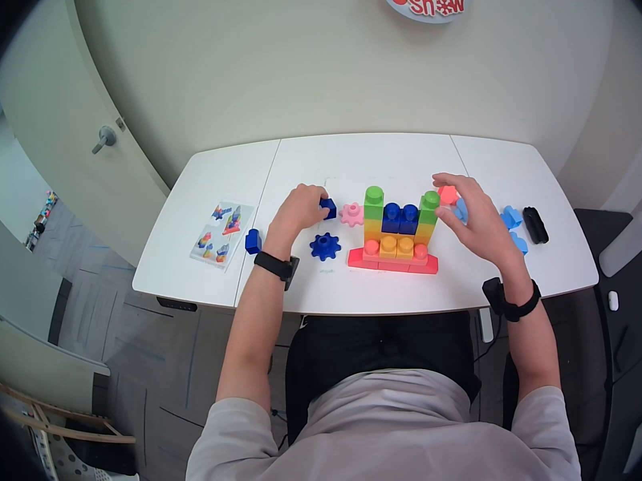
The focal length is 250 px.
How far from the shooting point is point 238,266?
57.3 centimetres

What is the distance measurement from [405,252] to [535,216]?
444mm

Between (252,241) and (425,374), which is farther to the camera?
(252,241)

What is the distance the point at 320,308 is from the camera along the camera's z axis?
1.670ft

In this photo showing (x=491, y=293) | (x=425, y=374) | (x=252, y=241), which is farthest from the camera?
(x=252, y=241)

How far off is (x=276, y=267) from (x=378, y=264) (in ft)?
0.687

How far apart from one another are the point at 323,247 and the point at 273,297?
0.592ft

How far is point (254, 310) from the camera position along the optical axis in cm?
38.6

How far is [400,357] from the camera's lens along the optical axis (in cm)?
46.6

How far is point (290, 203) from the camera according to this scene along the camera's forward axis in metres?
0.459

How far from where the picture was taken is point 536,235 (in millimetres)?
466

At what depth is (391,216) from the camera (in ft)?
1.359

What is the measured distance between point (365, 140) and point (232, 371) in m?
0.739

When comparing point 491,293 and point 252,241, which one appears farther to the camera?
point 252,241

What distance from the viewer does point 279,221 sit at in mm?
439

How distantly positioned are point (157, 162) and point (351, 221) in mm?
1009

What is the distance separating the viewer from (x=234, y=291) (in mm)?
542

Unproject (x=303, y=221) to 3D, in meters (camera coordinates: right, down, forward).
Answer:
(-0.032, -0.035, 0.448)

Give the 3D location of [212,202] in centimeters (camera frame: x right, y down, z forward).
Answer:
(-33.6, -11.4, 70.5)

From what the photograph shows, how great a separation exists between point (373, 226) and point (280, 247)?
0.554ft

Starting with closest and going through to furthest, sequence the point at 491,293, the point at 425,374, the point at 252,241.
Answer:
the point at 491,293
the point at 425,374
the point at 252,241

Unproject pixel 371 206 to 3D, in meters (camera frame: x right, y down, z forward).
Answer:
(0.083, -0.056, 0.398)
